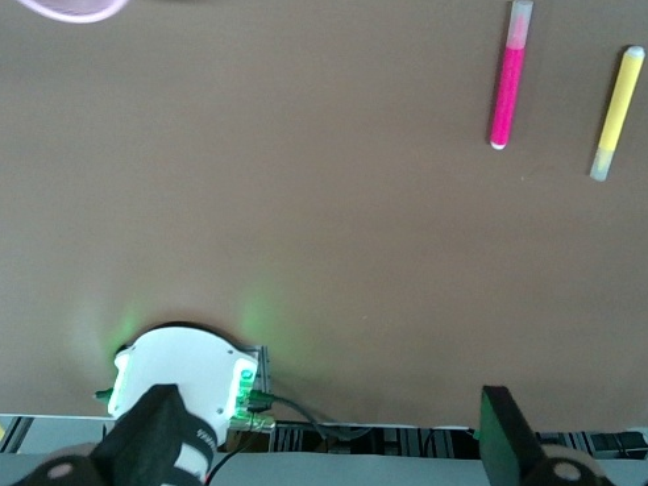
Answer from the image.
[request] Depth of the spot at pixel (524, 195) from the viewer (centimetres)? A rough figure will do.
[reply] approximately 51 cm
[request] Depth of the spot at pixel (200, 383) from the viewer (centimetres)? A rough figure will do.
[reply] approximately 64 cm
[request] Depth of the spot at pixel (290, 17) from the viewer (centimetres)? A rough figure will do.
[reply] approximately 40 cm
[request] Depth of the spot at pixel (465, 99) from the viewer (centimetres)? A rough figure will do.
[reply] approximately 44 cm
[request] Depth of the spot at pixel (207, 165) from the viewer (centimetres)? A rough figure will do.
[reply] approximately 50 cm
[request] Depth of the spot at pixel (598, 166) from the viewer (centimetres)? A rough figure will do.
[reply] approximately 48 cm
